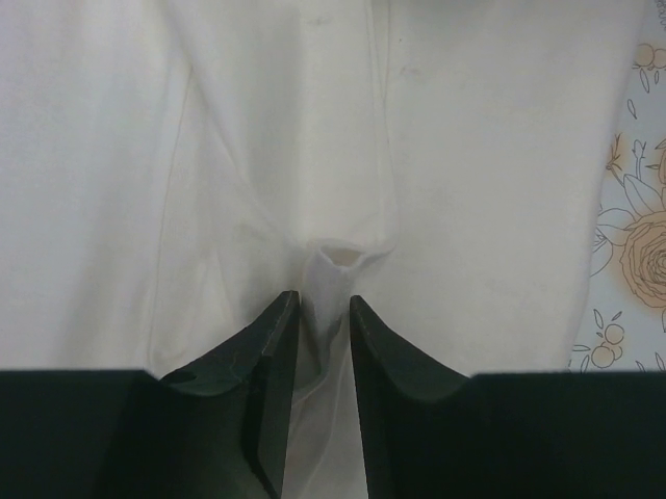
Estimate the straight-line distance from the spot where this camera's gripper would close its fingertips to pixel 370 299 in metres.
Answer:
0.019

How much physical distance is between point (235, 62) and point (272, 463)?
0.141 m

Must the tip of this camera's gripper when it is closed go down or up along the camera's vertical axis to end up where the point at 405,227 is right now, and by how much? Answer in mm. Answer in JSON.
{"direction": "up", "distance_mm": 28}

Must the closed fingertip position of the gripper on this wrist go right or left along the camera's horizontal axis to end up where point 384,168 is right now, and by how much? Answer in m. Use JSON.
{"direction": "right", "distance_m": 0.024}

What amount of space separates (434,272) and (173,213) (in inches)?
3.99

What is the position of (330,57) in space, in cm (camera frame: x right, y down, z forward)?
(0.2, -7.7, 16.1)

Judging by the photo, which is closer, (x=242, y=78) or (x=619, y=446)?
(x=619, y=446)

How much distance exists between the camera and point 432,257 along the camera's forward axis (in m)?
0.157

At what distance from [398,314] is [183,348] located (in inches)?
3.14

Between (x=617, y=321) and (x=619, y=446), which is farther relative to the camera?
(x=617, y=321)

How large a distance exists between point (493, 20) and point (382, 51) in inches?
2.00

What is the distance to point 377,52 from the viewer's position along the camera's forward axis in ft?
0.539

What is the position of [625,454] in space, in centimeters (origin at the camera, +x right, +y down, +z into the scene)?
(2.2, 1.5, 2.9)

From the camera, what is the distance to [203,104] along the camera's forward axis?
155 millimetres

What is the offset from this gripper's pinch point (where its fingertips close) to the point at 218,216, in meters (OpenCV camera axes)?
(-0.038, -0.032, 0.002)

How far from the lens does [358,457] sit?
0.073m

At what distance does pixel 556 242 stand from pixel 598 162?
0.040m

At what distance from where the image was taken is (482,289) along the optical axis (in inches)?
6.15

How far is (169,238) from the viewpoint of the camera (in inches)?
5.99

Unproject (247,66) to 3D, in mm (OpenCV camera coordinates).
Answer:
(-30, -72, 156)

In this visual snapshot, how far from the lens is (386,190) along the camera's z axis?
0.157 m

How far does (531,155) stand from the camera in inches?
6.56

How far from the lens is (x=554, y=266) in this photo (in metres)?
0.161

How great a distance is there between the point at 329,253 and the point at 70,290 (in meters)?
0.098
